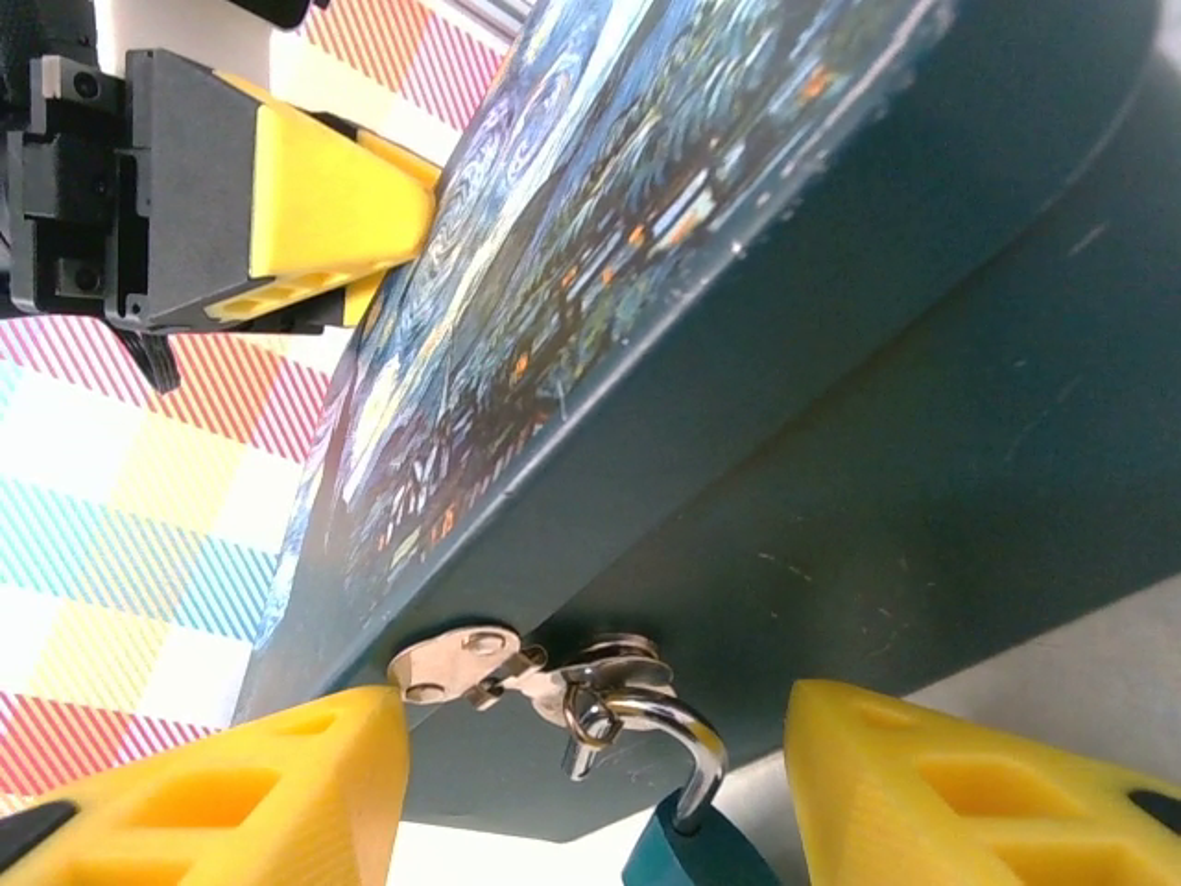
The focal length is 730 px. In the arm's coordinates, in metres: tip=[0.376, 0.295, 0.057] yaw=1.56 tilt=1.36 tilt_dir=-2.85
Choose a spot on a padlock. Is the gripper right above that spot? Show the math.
Padlock: pixel (687, 848)
Where the gripper would land: (593, 718)
Gap right in the image ~ -0.016 m (measured in the arm's xy plane; from this camera angle, the point appears right of the landing spot)
Gap up in the image ~ -0.008 m
Image right, in the arm's axes = (cos(yaw), sin(yaw)) = (cos(1.56), sin(1.56)) = (0.011, 1.000)
Image up, in the arm's axes = (-sin(yaw), cos(yaw)) = (-1.000, 0.011)
Move = gap right * image right + gap up * image up = -0.016 * (0.011, 1.000) + (-0.008) * (-1.000, 0.011) = (0.008, -0.016) m
Target = tip + move = (0.376, 0.295) + (0.008, -0.016) = (0.384, 0.279) m
Length of the move = sqrt(0.008**2 + (-0.016)**2) = 0.018 m
Lined up (within 0.02 m)? 0.018 < 0.02, so yes
